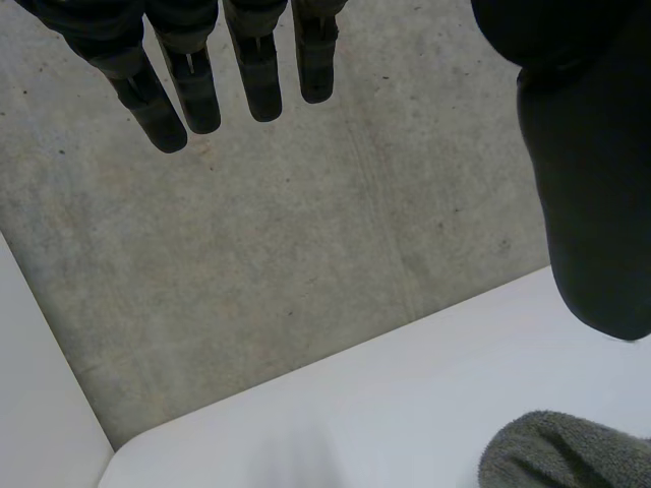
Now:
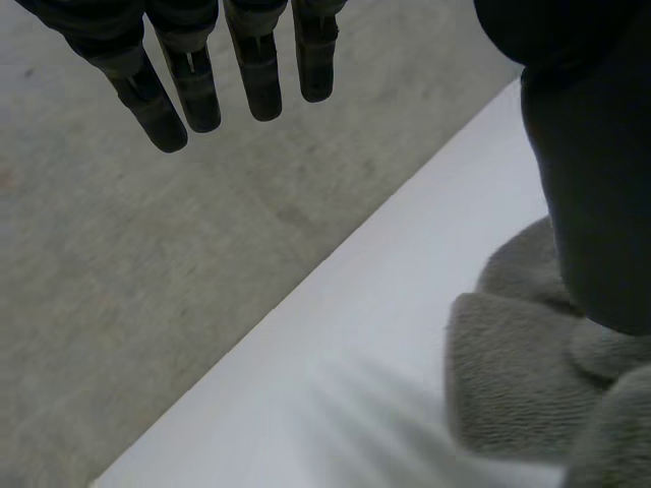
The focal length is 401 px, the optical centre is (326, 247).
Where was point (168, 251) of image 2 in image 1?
[299, 256]
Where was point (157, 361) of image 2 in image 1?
[253, 345]
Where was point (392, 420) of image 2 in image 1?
out of view
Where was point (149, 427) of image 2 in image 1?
[225, 397]
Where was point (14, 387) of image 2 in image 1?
[145, 320]
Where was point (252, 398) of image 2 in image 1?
[328, 419]
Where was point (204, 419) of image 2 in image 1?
[278, 416]
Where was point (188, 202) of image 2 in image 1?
[332, 221]
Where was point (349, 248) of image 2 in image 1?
[457, 315]
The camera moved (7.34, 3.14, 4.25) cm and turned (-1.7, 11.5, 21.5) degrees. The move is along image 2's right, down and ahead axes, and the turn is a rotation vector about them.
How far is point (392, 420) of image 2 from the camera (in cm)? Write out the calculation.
Same point in image 1: out of view, so can't triangulate
Depth ≈ 36.5 cm
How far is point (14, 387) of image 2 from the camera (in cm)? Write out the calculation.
Same point in image 1: (145, 320)
Lens distortion: small
Corrected for the turn = (145, 320) rotated by (1.7, -11.5, -21.5) degrees = (85, 399)
Disparity in x = 85 - 14 = 71 px
Pixels from centre = 85 - 326 = -241 px
Depth = (focal length × move right - pixels from centre × move ahead) / disparity = (401 × 7.34 - (-241) × 4.25) / 71 = (2943.34 - (-1024.25)) / 71 = 3967.59 / 71 = 55.9 cm
